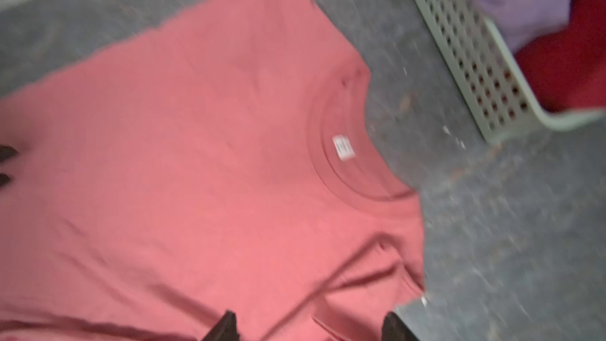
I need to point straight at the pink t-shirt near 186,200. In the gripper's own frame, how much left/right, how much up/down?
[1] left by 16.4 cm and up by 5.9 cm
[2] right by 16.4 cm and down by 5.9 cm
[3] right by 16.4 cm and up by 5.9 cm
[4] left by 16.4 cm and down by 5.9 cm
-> [4]
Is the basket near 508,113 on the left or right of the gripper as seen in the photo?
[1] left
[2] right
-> [2]
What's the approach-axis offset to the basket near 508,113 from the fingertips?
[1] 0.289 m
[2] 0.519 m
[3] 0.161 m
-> [3]
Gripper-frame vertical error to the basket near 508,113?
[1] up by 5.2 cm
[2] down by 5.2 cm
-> [1]
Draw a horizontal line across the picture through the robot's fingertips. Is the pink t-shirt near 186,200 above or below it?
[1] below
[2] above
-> [2]
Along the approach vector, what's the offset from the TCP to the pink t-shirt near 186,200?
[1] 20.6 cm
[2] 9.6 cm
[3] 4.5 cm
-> [1]
